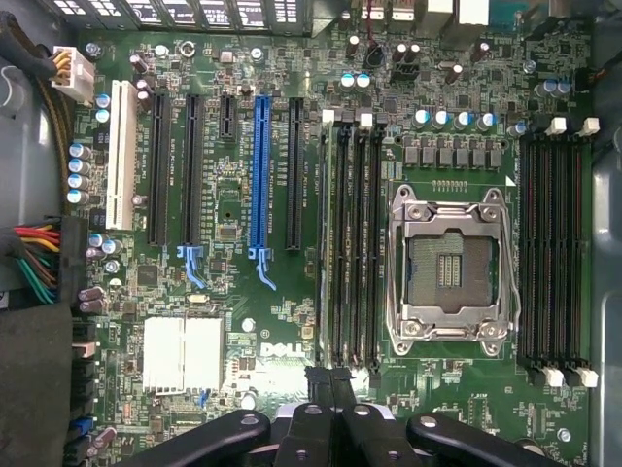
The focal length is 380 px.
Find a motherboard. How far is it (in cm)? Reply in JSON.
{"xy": [362, 199], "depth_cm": 23.3}
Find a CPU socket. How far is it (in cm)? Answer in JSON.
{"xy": [452, 291], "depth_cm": 23.1}
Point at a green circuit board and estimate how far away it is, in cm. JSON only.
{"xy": [450, 378], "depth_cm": 23.3}
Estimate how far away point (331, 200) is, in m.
0.23
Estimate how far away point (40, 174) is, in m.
0.21
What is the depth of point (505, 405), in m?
0.23
